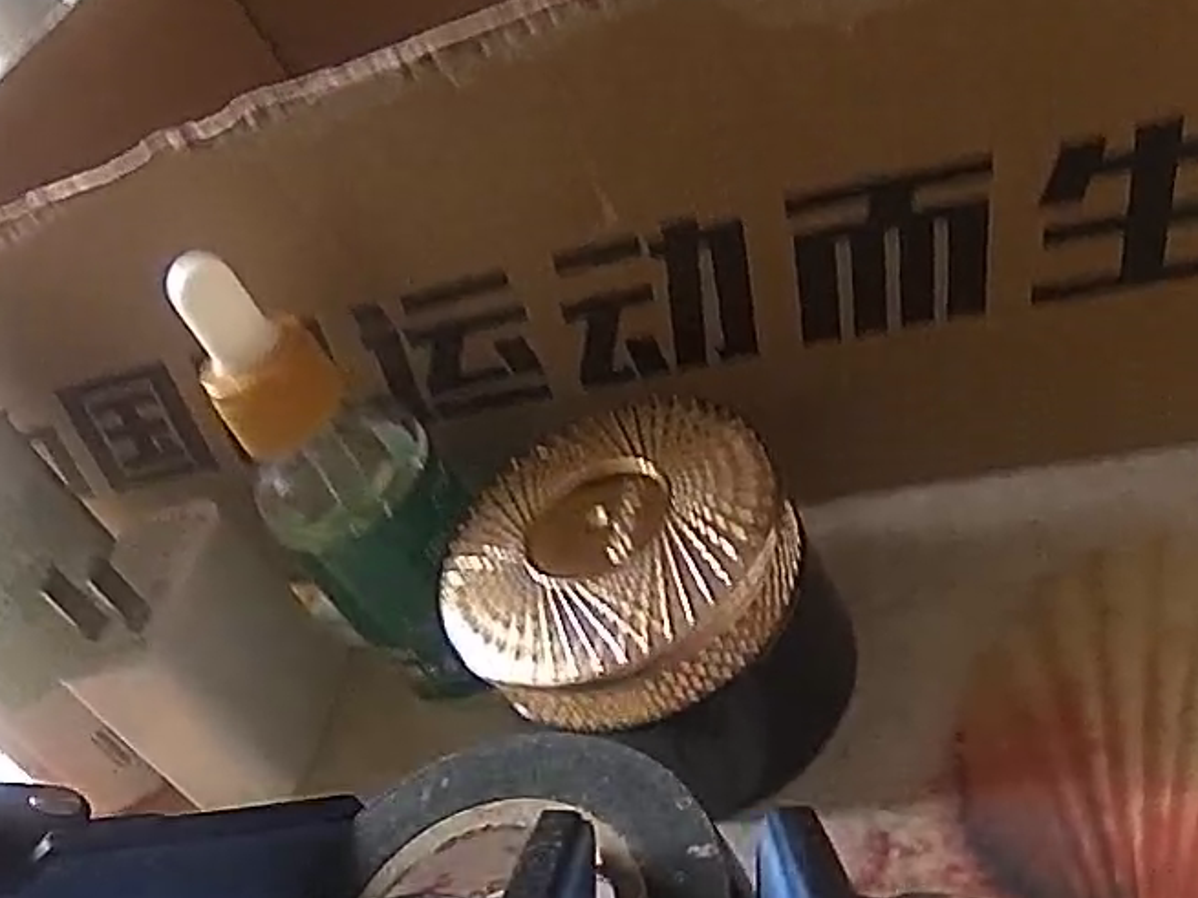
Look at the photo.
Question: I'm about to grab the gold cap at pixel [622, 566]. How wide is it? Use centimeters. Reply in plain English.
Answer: The real-world width of the gold cap at pixel [622, 566] is close to 5.6 centimeters.

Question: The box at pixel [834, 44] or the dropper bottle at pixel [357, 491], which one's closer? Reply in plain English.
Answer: Between the dropper bottle at pixel [357, 491] and the box at pixel [834, 44], the one closer to the camera is the box.

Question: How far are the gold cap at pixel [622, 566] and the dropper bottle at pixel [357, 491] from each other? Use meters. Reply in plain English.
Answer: The gold cap at pixel [622, 566] and the dropper bottle at pixel [357, 491] sit about 0.054 meters from each other.

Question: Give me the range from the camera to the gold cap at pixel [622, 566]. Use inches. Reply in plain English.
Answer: The gold cap at pixel [622, 566] lies at roughly 8.2 inches from the camera.

